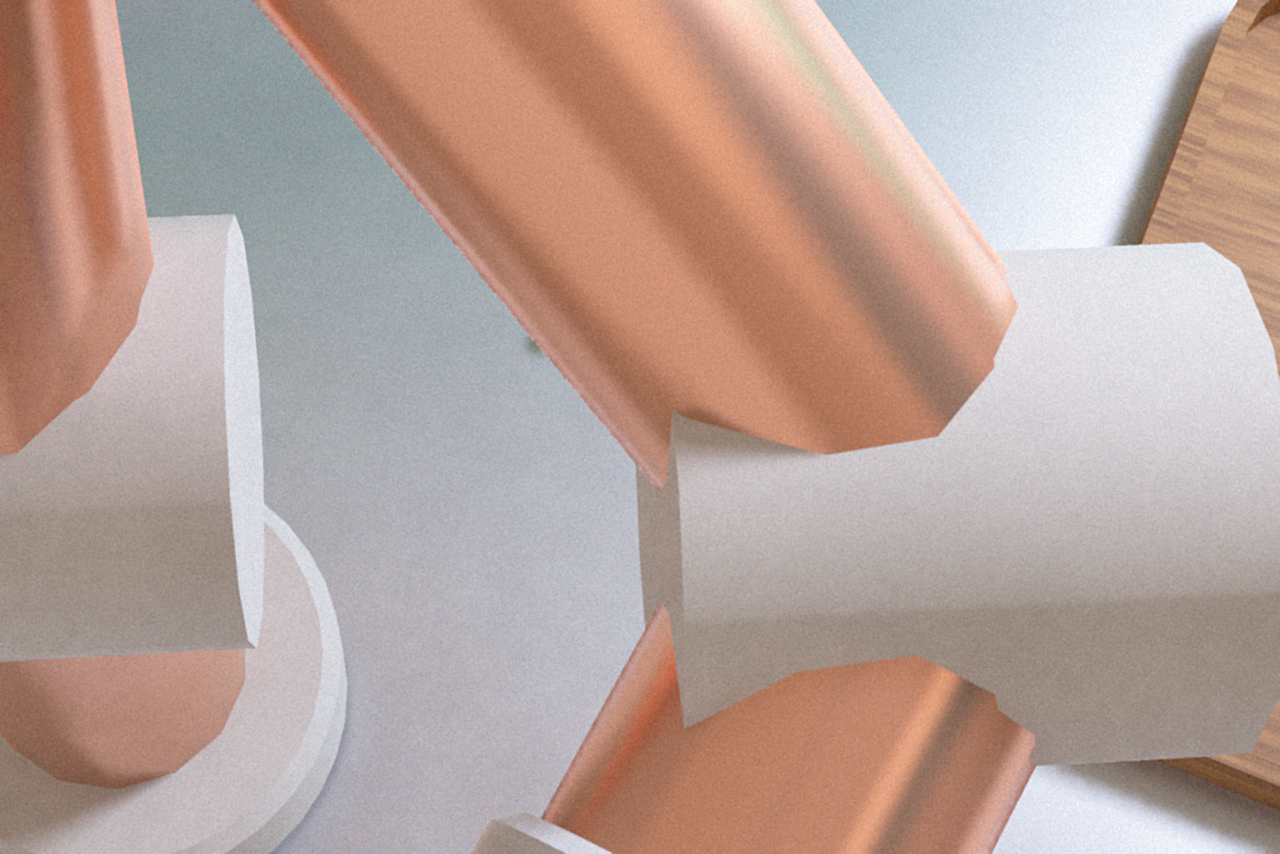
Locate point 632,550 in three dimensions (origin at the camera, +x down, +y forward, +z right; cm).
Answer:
(3.1, 63.7, -0.2)

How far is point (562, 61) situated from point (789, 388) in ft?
0.180

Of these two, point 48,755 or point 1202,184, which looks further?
point 1202,184

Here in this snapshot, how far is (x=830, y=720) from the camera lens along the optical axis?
34.5 centimetres

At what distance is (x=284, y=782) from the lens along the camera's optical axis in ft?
1.890

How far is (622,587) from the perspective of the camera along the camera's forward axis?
633 millimetres

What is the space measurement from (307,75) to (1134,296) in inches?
14.51

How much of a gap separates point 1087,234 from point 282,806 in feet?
0.874

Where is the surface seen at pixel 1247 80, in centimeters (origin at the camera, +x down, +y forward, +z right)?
(-9.6, 69.4, 16.9)

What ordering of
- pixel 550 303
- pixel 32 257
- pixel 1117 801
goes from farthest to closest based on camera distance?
pixel 1117 801, pixel 32 257, pixel 550 303

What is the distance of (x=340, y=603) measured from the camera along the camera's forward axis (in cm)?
62.8

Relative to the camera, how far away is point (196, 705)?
548mm

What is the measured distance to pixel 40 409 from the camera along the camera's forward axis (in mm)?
412

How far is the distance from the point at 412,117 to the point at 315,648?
0.917 ft

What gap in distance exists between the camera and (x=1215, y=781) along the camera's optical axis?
0.621 meters

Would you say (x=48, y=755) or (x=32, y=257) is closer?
(x=32, y=257)

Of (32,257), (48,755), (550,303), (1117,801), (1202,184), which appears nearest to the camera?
(550,303)

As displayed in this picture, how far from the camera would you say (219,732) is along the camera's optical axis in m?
0.577

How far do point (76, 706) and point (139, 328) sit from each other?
117 mm

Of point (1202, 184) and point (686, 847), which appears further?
point (1202, 184)

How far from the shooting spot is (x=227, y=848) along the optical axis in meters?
0.572

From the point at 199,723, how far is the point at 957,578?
0.263 metres

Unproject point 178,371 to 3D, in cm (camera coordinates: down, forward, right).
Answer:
(-0.9, 41.8, -7.7)
